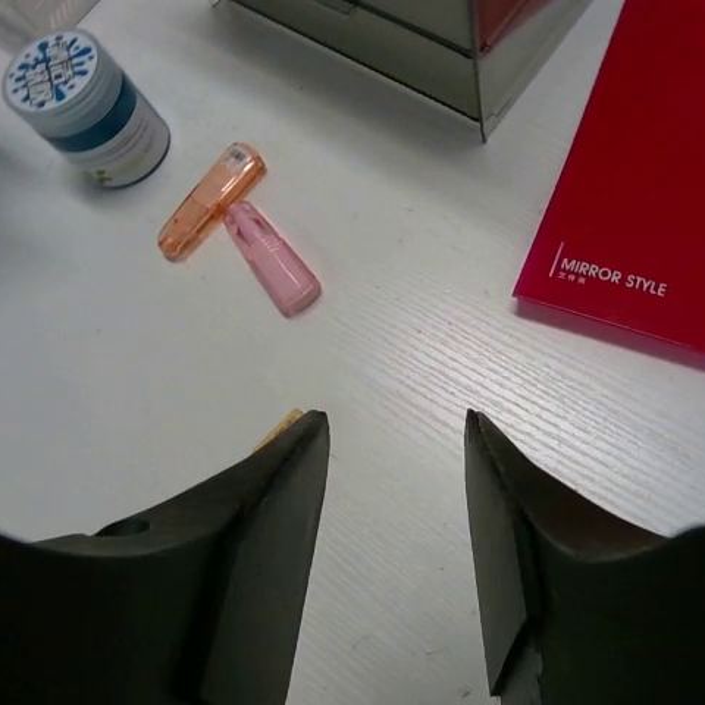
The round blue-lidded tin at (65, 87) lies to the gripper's left.
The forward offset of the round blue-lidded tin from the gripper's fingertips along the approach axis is 242 millimetres.
